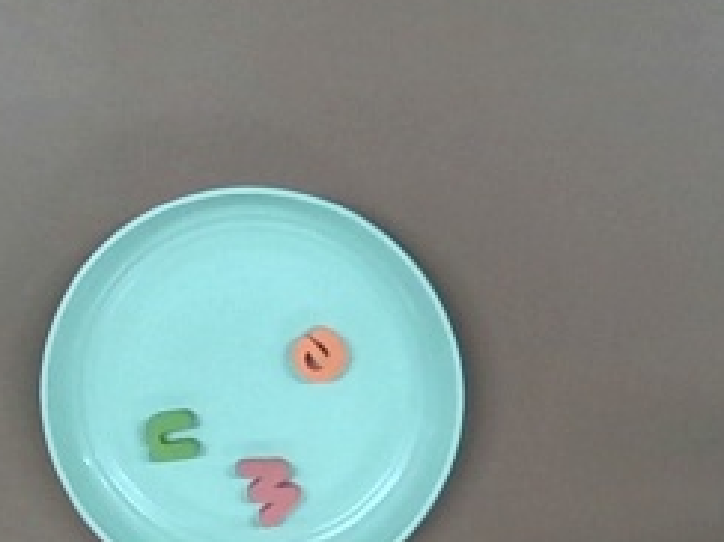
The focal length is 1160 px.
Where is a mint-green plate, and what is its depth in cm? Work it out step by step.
Location: (183, 314)
Edge pixels: (43, 394), (463, 394)
Size in the image = 463 - 43 = 420 px
True size ≈ 19.9 cm
Distance from the camera = focal length · true size / size in the image = 1160 · 19.9 / 420 = 55.0 cm
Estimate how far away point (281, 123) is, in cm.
54.8
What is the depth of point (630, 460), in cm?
56.8
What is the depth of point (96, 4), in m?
0.542
